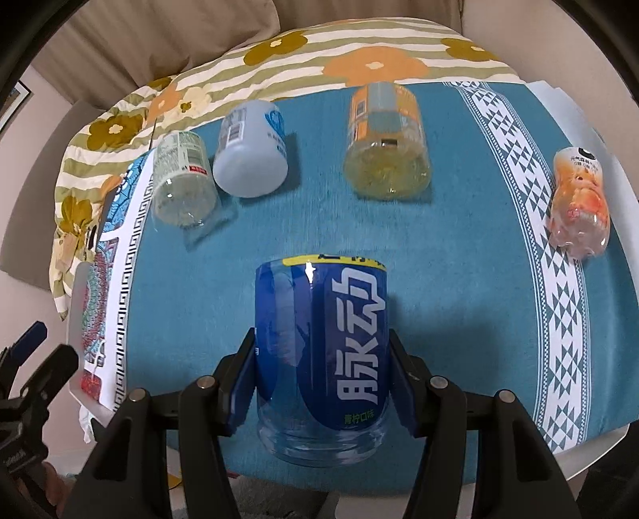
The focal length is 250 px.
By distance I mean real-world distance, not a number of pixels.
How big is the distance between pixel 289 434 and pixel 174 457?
18.3 centimetres

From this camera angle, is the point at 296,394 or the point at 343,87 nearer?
the point at 296,394

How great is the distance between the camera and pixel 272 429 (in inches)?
3.27

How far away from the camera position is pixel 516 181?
0.15 metres

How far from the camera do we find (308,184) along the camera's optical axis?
19.8cm

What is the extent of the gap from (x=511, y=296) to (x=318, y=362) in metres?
0.15

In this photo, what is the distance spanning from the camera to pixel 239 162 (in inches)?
6.34

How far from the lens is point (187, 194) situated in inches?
7.02

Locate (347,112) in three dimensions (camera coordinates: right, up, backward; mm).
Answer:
(29, 166, -215)

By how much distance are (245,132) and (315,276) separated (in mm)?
136

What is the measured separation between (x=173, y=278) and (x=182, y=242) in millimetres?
37

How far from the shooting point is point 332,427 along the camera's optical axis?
0.256ft

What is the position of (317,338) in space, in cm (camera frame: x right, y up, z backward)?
(-0.1, -2.3, -8.4)

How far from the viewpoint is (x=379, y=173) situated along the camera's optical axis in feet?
0.49

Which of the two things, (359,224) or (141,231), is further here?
(141,231)

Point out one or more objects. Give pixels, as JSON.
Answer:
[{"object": "blue-labelled clear plastic cup", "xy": [324, 343]}]

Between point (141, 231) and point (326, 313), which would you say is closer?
point (326, 313)

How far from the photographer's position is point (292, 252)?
7.25 inches
